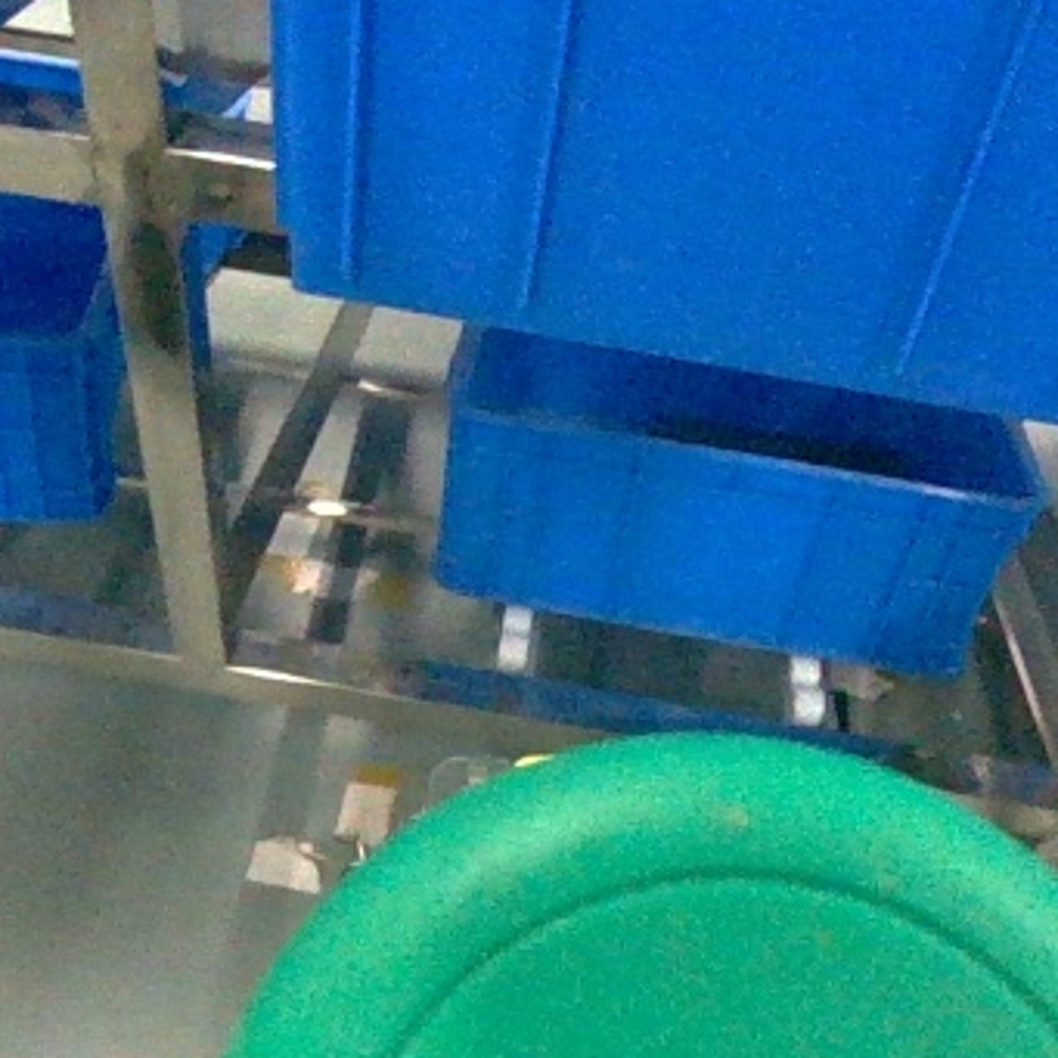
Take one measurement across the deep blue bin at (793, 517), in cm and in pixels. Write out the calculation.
True span ≈ 40.9 cm
Endpoints: (452, 457), (1005, 555)
Span in the image = √((1005 − 452)² + (555 − 457)²) = 562 px
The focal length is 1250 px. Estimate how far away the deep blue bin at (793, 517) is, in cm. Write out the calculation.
Depth = focal length × true span ÷ span in the image = 1250 × 40.9 ÷ 562 = 91.0 cm
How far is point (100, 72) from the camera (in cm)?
56.3
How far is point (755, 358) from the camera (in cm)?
46.1
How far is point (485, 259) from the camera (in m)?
0.45
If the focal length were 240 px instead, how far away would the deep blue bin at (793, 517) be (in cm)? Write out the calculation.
Depth = focal length × true span ÷ span in the image = 240 × 40.9 ÷ 562 = 17.5 cm
